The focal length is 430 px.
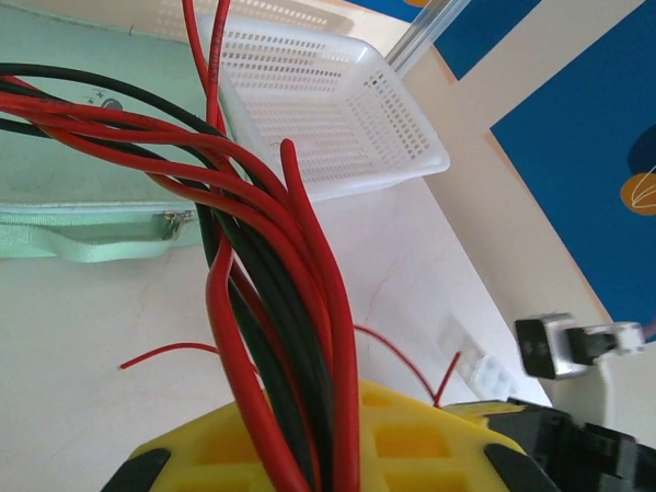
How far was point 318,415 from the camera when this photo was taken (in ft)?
0.236

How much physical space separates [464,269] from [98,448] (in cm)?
58.9

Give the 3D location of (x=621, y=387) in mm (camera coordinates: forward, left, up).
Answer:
(668, -452, -218)

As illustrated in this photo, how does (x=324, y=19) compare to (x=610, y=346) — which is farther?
(x=324, y=19)

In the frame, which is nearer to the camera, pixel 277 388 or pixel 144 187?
pixel 277 388

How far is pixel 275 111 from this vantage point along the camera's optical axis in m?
0.646

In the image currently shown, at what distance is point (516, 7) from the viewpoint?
708 millimetres

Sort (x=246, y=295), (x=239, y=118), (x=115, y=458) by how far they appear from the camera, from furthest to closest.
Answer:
(x=239, y=118) → (x=115, y=458) → (x=246, y=295)

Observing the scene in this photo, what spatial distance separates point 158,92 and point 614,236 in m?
0.657

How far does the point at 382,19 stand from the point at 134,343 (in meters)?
0.688

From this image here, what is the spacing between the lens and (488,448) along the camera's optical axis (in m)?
0.063

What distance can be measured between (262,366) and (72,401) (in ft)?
1.119

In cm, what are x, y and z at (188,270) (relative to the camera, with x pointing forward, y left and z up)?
(44.9, 14.6, -2.5)

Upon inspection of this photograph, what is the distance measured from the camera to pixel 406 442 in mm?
72

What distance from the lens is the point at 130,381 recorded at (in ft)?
1.206

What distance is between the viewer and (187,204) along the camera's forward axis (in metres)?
0.380

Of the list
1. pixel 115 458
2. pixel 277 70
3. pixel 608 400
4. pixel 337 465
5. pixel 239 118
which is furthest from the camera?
pixel 277 70

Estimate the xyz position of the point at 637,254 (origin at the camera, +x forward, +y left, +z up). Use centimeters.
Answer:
(63.1, -45.2, -1.3)

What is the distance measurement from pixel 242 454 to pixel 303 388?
14mm

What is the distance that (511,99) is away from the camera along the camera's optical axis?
73.3cm

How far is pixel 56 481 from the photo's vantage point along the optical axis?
309mm

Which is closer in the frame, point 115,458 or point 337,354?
point 337,354

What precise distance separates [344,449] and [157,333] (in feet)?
1.244
